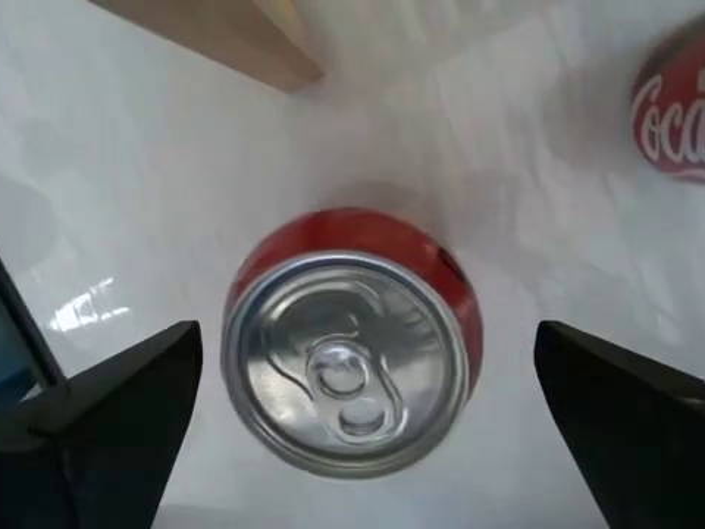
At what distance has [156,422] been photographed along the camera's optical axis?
0.080m

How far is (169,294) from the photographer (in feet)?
0.780

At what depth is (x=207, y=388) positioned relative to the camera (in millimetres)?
248

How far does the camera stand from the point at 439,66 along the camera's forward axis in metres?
0.201

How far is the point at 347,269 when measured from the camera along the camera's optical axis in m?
0.090

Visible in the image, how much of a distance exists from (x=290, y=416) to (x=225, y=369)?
1.7 cm

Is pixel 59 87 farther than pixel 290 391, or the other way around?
pixel 59 87

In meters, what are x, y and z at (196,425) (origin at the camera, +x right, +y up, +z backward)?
(-0.085, -0.087, -0.254)

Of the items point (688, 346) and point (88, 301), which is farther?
point (88, 301)

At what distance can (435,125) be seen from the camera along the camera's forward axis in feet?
0.676

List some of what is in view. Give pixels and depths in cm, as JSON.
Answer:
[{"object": "red can", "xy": [354, 360], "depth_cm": 9.4}]

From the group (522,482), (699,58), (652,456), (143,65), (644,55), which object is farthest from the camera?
(522,482)

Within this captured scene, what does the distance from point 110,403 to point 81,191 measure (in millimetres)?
201

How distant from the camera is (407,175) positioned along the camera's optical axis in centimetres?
21.2

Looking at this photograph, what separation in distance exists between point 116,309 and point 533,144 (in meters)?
0.217

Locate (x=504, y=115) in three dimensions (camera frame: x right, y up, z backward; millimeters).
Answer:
(63, 62, -202)

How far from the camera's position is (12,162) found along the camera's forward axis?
22.8cm

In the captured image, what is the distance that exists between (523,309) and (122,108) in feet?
0.684
